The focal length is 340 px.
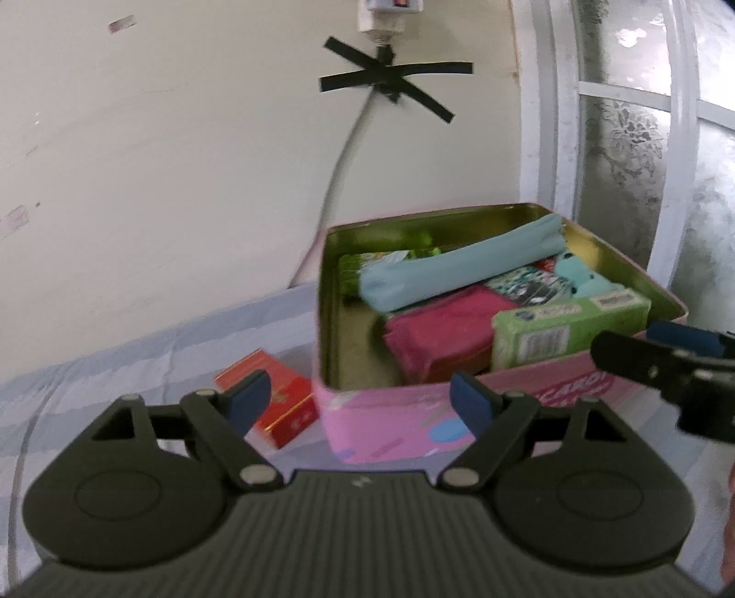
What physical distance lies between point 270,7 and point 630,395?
54.1 cm

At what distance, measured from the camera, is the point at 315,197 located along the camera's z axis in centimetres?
42.3

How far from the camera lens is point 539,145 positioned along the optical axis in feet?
1.57

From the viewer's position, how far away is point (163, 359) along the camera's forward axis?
33.6cm

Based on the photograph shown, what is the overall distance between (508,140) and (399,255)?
0.966ft

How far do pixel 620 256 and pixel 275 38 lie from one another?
0.45m

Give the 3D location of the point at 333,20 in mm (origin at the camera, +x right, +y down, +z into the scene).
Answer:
(-36, -337, 323)

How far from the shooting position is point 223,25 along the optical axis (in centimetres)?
28.3

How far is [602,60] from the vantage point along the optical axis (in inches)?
12.96

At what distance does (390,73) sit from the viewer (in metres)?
0.38

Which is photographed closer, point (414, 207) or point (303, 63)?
point (303, 63)

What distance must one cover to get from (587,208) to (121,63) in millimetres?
720

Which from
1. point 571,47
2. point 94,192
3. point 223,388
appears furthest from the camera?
point 571,47

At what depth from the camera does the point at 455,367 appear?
0.726 ft

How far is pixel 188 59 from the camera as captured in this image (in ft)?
0.95

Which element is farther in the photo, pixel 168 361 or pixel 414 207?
pixel 414 207

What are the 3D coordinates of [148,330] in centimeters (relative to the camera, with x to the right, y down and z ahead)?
(-29.6, 5.4, 40.4)
